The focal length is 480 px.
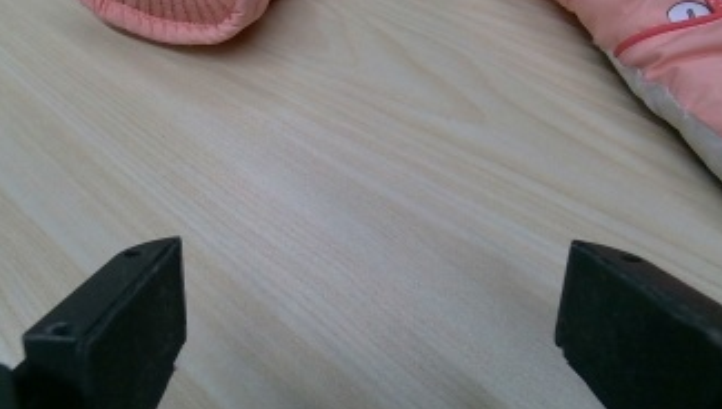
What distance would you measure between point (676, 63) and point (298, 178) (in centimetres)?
12.9

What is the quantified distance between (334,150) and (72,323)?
0.396 feet

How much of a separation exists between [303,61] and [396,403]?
0.456 ft

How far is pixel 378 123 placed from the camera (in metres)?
0.181

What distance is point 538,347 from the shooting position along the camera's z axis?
13.2 centimetres

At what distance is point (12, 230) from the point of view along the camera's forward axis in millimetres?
149

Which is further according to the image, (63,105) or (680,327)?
(63,105)

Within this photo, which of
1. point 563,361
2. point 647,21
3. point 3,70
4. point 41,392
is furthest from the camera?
point 3,70

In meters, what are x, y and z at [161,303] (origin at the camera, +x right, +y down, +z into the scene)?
(-0.035, 0.017, 0.082)

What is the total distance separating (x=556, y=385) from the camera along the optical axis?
12.7cm

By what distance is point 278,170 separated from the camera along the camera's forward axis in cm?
16.7

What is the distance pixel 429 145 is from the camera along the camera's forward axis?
0.175 meters

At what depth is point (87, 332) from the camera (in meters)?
0.060

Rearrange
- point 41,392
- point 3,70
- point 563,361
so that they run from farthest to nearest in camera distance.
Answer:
point 3,70, point 563,361, point 41,392

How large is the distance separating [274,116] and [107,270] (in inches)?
4.46

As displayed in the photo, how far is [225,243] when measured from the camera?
0.149 meters

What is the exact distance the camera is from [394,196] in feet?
0.529

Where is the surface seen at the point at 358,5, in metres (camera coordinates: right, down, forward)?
(-0.002, -0.090, 0.224)

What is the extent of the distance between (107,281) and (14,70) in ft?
0.580

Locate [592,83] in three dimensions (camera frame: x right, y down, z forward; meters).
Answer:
(0.088, -0.046, 0.195)

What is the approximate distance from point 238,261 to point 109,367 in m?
0.082

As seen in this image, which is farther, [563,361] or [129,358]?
[563,361]

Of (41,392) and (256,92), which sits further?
(256,92)
